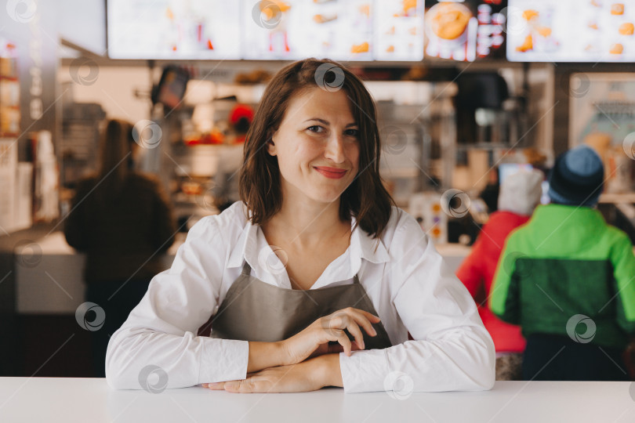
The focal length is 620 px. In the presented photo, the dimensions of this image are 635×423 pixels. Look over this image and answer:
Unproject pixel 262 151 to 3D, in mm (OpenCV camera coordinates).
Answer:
(-140, -152, 1565)

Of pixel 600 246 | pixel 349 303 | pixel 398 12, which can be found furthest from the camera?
pixel 398 12

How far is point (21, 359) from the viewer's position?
128 inches

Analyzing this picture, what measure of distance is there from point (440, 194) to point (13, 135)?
2.46m

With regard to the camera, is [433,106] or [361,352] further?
[433,106]

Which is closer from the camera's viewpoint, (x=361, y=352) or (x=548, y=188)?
(x=361, y=352)

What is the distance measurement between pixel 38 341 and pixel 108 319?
537mm

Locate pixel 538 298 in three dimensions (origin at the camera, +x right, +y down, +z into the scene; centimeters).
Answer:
(72, 28, 202)

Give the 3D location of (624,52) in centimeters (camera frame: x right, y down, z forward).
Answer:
(188, -97, 379)

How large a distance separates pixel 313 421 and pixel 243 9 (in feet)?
10.6

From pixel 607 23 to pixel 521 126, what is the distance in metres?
0.78

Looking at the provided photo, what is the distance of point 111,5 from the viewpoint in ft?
12.3

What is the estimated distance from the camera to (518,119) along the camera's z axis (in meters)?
4.01

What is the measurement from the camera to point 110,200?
3.01 m

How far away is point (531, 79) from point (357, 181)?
9.73 feet

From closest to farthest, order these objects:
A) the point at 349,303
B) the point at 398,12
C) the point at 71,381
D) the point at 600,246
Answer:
the point at 71,381 → the point at 349,303 → the point at 600,246 → the point at 398,12

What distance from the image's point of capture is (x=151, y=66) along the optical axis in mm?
3863

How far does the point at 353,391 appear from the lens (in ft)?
3.81

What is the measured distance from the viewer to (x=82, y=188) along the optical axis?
10.2ft

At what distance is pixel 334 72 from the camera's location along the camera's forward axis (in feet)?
4.77

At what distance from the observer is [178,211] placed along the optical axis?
385cm

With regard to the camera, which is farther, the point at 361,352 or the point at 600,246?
the point at 600,246

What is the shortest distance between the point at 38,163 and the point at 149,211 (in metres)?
0.94
